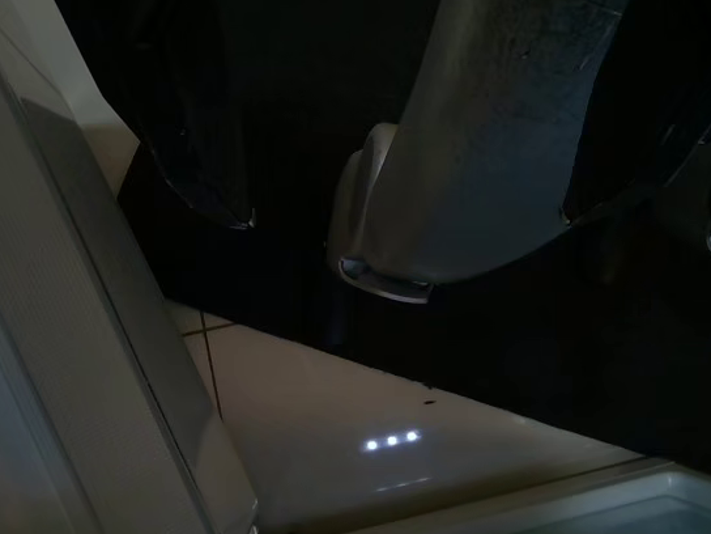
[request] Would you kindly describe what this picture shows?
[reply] It is a dim view of a grey, rounded gripper part over a large black area, with a pale panel on the left and three small bright lights reflected below.
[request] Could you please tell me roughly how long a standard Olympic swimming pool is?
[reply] A standard Olympic swimming pool is 50 metres long.
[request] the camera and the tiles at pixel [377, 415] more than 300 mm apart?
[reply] Yes
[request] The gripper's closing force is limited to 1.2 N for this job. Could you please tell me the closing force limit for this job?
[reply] 1.2 N
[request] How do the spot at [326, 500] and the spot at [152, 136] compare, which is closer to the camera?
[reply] spot at [152, 136]
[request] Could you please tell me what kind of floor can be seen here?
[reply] It is a shiny, pale tiled floor with dark lines between the tiles.
